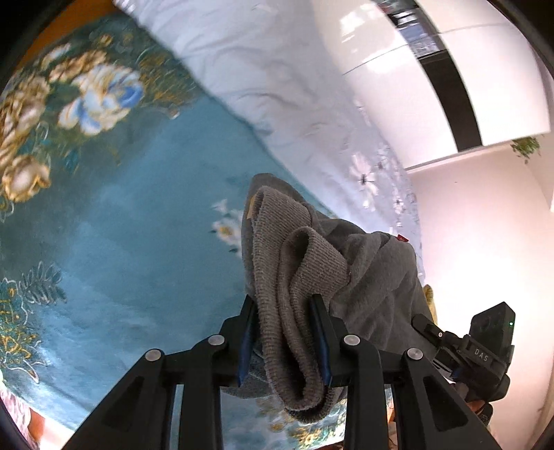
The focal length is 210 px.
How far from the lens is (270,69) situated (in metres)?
0.415

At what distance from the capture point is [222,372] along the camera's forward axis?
0.219 ft

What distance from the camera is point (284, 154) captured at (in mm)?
518

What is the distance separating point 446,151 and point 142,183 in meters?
2.043

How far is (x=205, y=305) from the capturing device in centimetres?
33.5

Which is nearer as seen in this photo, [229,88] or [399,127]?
[229,88]

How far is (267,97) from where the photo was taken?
1.423 feet

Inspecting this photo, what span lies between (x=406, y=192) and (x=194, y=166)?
1377mm

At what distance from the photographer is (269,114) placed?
1.487ft

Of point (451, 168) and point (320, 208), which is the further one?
point (451, 168)

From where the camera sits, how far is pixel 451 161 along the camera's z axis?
6.819ft

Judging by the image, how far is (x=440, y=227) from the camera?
75.91 inches

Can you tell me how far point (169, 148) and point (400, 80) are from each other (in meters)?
1.438

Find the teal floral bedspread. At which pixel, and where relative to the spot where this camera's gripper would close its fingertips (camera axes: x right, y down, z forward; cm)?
(131,249), offset (-22.6, -1.7, 13.8)

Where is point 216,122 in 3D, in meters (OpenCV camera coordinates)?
(-0.140, -0.260, 0.411)

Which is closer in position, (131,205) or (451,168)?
(131,205)

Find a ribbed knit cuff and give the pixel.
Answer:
[294,277]

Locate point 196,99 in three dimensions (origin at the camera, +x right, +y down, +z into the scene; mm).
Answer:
(-188, -314, 380)

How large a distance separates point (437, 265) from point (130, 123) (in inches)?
99.57
